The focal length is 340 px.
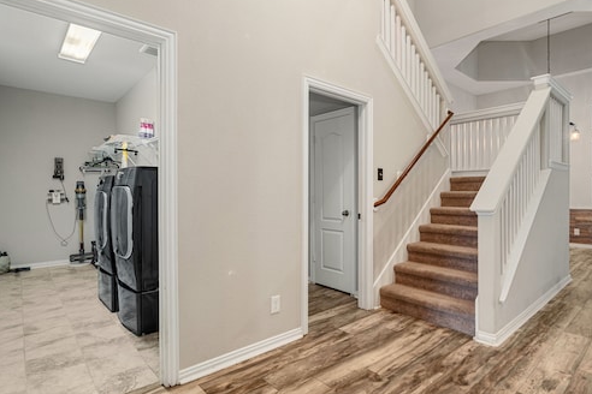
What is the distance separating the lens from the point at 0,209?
5.90m

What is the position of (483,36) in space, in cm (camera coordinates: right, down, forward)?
(287, -246, 505)

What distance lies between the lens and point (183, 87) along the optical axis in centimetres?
219

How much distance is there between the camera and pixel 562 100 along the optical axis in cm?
358

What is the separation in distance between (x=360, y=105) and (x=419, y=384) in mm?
2448

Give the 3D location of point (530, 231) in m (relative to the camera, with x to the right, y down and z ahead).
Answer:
(2.10, 0.31, 2.90)

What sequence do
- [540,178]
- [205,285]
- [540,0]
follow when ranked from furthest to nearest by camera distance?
[540,0] → [540,178] → [205,285]

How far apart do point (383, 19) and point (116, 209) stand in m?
3.22

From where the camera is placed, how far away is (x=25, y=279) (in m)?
5.32

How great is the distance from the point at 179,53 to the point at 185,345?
1817 millimetres

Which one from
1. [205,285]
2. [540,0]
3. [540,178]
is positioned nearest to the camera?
[205,285]

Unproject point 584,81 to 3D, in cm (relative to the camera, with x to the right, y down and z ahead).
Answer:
(580, -234, 645)

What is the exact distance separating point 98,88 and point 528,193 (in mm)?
6482

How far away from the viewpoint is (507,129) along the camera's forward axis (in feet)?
14.1

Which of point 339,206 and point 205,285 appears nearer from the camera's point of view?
point 205,285

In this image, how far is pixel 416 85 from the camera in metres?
3.94

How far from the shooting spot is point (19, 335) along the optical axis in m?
3.17

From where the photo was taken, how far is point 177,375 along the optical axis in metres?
2.18

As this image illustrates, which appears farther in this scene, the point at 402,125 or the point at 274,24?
the point at 402,125

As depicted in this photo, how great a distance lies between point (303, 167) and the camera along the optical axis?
280cm

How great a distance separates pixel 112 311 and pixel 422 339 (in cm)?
308

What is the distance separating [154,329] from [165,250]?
133 cm
